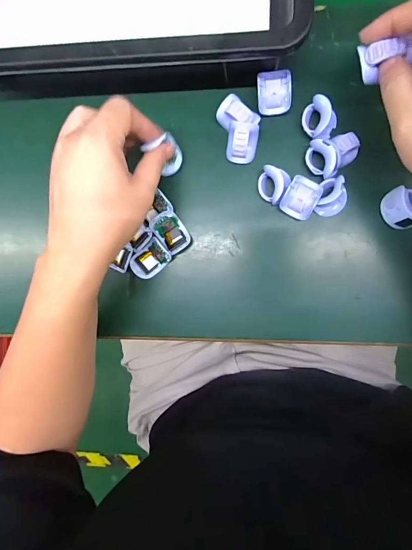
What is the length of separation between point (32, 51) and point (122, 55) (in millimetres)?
84

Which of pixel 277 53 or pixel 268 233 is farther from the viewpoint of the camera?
pixel 268 233

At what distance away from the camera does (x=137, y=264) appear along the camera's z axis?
0.36m

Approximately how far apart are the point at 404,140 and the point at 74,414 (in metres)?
0.37

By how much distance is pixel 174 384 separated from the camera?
531 millimetres

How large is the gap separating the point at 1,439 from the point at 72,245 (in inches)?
7.61

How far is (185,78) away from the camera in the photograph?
32.8 centimetres

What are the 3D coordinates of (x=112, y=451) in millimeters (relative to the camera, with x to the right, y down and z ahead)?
(-336, 635, 1218)

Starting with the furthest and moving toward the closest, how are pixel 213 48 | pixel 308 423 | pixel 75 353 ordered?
pixel 308 423, pixel 75 353, pixel 213 48

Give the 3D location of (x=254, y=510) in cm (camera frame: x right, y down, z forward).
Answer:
(5.9, 28.7, 40.8)

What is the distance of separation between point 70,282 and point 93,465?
3.837 feet

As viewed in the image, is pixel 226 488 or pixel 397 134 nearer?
pixel 397 134

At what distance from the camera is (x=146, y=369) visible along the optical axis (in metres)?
0.55

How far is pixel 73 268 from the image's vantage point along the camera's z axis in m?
0.26

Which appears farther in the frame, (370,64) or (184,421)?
(184,421)

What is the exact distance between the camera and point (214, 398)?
468 mm

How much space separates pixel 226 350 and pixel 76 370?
25.0 centimetres

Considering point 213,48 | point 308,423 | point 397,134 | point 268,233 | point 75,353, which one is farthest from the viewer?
point 268,233

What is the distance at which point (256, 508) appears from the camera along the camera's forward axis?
40.8cm

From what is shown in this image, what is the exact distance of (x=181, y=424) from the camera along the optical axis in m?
0.46

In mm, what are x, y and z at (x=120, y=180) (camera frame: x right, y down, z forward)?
(-66, -72, 259)

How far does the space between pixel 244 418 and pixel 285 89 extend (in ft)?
1.30

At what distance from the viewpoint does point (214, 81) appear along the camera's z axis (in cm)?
32.4
